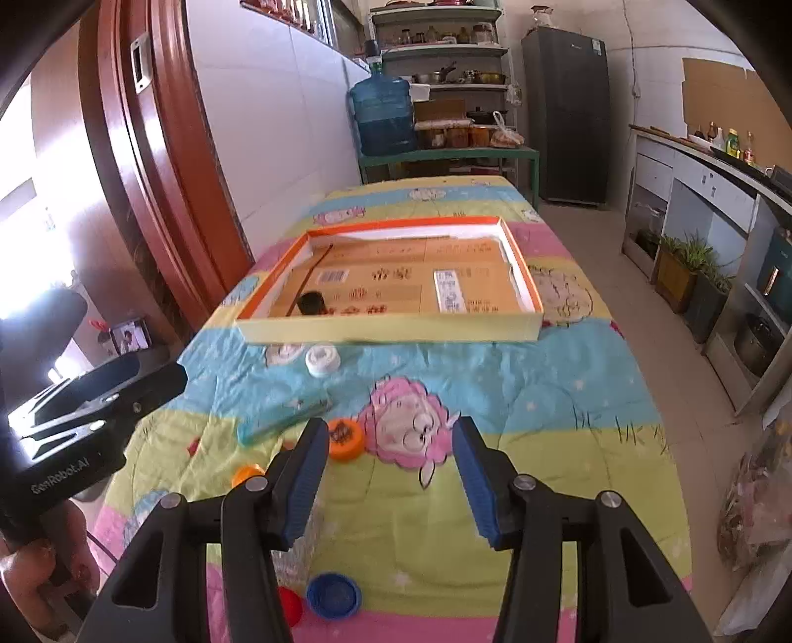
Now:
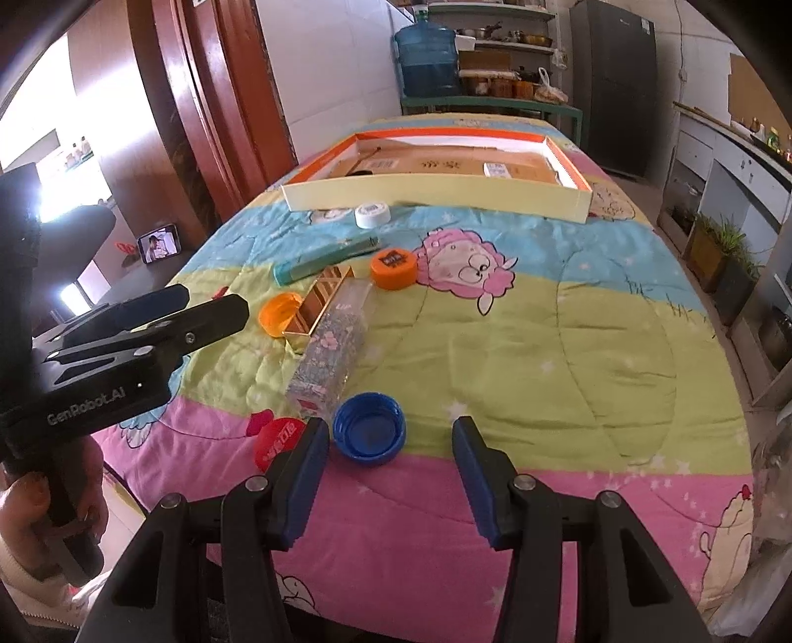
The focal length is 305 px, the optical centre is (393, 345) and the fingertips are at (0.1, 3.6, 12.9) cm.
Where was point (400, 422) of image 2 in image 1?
[357, 594]
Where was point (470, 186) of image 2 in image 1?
[416, 323]
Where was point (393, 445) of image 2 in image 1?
[353, 607]
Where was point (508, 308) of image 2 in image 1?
[447, 478]
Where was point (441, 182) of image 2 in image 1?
[387, 323]
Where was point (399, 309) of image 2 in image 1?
[351, 483]
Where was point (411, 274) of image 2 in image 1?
[359, 447]
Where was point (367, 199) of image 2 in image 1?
[316, 339]
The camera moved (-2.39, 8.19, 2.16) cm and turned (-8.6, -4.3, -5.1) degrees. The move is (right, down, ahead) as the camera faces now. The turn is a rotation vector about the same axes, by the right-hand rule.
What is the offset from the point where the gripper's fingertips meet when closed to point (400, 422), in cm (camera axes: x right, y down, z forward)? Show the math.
Match in image 1: (357, 594)
Lens distortion: too large to triangulate
Depth ≈ 12.0 cm
Right of the camera = (x − centre x) × depth / focal length = (400 − 393) × 12.0 / 305 = 0.3 cm
Down from the camera = (y − centre y) × depth / focal length = (422 − 345) × 12.0 / 305 = 3.0 cm
From the fingertips = (right, down, depth) − fingertips = (0.3, 3.0, 12.0) − (0.1, 3.6, 12.9) = (0.2, -0.6, -0.9) cm
Is that point where the fingertips would close? yes
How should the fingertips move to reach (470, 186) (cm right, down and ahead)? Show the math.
Match in image 1: (416, 323)
Lens distortion: too large to triangulate
Depth ≈ 22.8 cm
Right of the camera ≈ 6.6 cm
Down from the camera ≈ -13.6 cm
From the fingertips = (right, down, depth) − fingertips = (6.6, -13.6, 22.8) − (0.1, 3.6, 12.9) = (6.5, -17.2, 9.9) cm
Is that point where the fingertips would close? no
